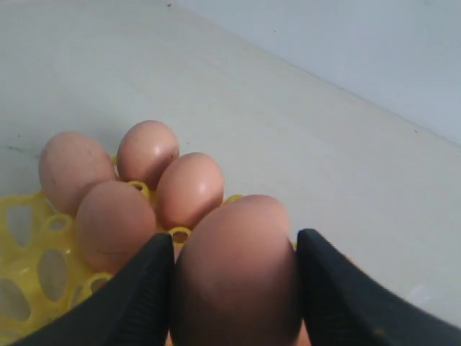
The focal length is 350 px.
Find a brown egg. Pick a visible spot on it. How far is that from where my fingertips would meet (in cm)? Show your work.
Where the fingertips would meet: at (234, 258), depth ≈ 12.0 cm
Brown egg: at (234, 277), depth ≈ 9.6 cm
Forward = object depth - fingertip depth = 9.6 - 12.0 = -2.4 cm
Right of the fingertips ≈ 0.0 cm
Down from the fingertips ≈ -0.2 cm
Distance = √(forward² + right² + down²) = √((-2.4)² + 0.0² + (-0.2)²) = 2.4 cm
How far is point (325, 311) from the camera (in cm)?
9.0
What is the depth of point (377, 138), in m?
0.38
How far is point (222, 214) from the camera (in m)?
0.11
